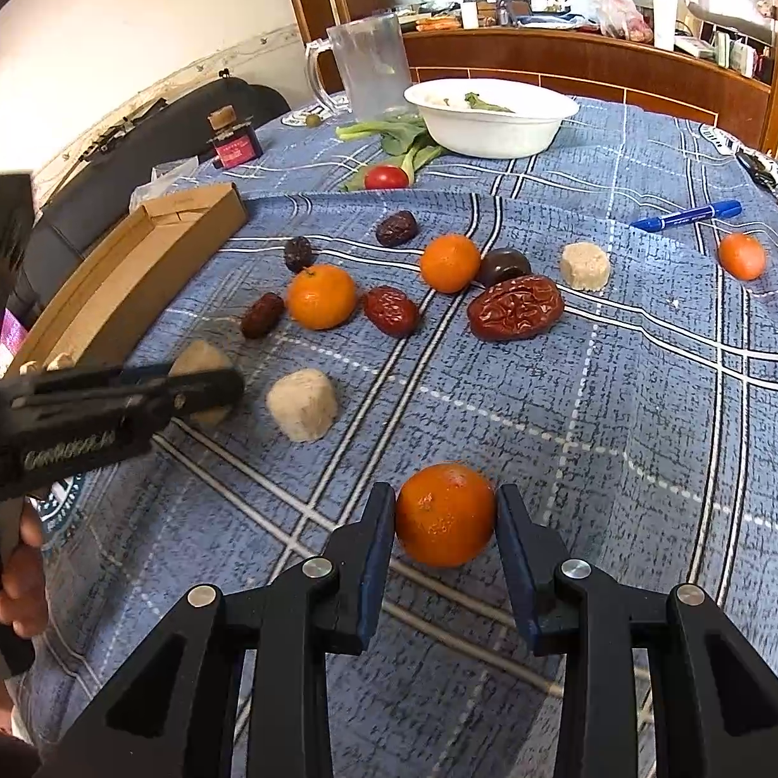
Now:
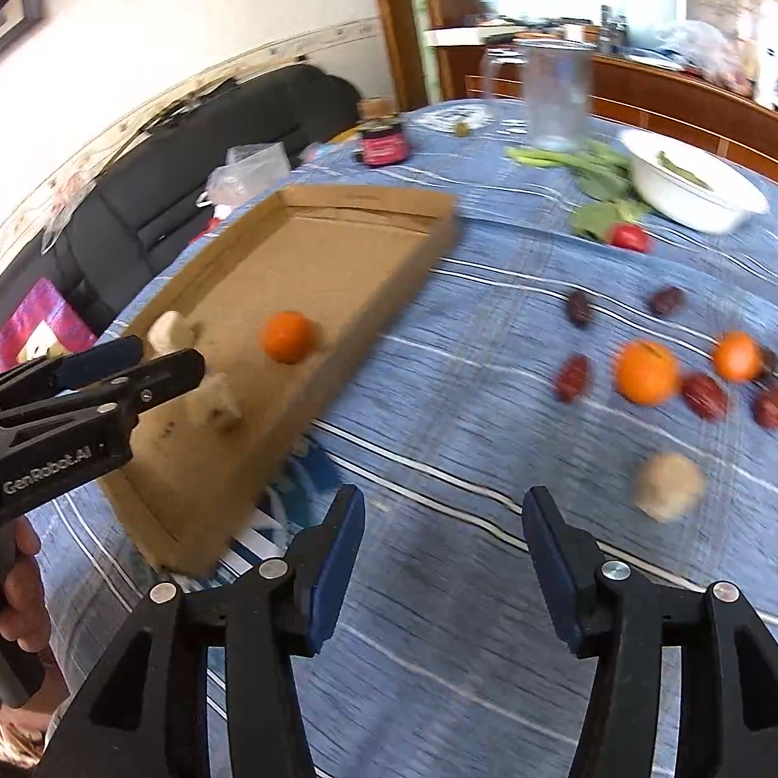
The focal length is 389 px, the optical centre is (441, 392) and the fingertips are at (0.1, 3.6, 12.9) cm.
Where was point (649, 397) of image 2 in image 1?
[309, 318]
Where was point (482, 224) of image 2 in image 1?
[269, 202]
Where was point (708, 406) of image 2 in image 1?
[390, 321]
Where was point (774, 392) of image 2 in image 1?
[493, 294]
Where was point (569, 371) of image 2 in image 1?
[252, 309]
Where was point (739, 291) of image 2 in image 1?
[509, 201]
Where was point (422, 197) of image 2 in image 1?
[215, 190]
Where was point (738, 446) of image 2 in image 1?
[432, 362]
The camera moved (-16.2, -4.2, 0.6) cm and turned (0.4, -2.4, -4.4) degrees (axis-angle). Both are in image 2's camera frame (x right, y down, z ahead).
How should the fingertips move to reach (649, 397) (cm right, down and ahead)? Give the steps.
In image 1: (309, 318)
Lens distortion: too large to triangulate
Depth ≈ 17.8 cm
Right of the camera ≈ 10.6 cm
Down from the camera ≈ 0.3 cm
Offset = (right, down, depth) - fingertips = (10.6, 0.3, 17.8) - (0.1, 3.6, 12.9) = (10.5, -3.3, 4.9) cm
Would the fingertips close on that exact spot? no
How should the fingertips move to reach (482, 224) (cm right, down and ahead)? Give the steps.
In image 1: (269, 202)
Lens distortion: too large to triangulate
Depth ≈ 28.5 cm
Right of the camera ≈ 3.2 cm
Down from the camera ≈ -13.2 cm
Offset = (right, down, depth) - fingertips = (3.2, -13.2, 28.5) - (0.1, 3.6, 12.9) = (3.1, -16.8, 15.6) cm
Would the fingertips close on that exact spot? no
